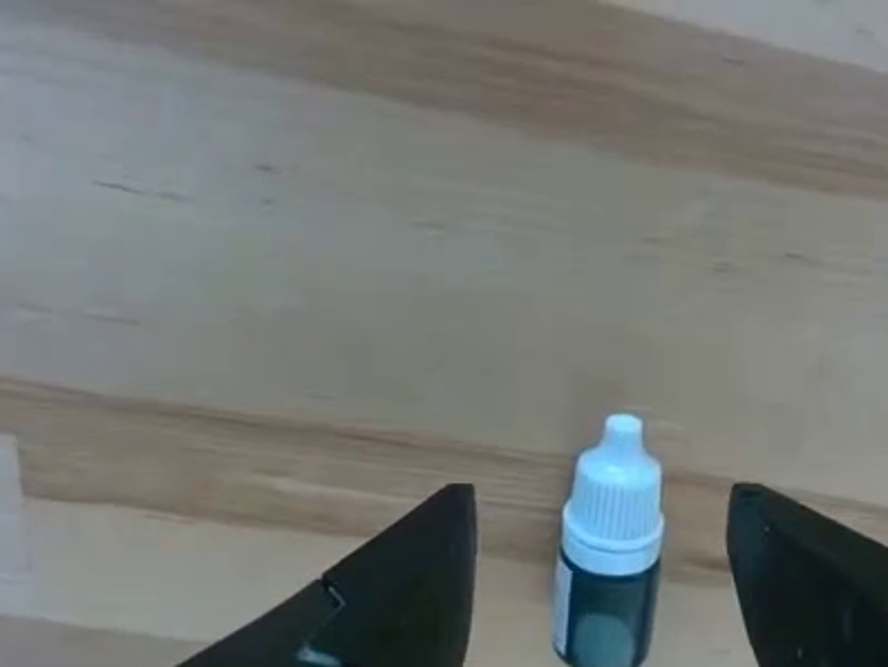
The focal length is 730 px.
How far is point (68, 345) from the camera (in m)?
0.122
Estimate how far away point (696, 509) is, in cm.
14.1
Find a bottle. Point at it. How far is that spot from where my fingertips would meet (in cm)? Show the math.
Where the fingertips would meet: at (619, 525), depth ≈ 10.9 cm
Bottle: at (609, 558), depth ≈ 12.4 cm
Forward = object depth - fingertip depth = 12.4 - 10.9 = 1.5 cm
Right of the fingertips ≈ 0.0 cm
Down from the fingertips ≈ 0.8 cm
Total distance = sqrt(forward^2 + right^2 + down^2) = sqrt(1.5^2 + 0.0^2 + 0.8^2) = 1.7 cm
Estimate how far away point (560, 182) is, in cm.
11.3
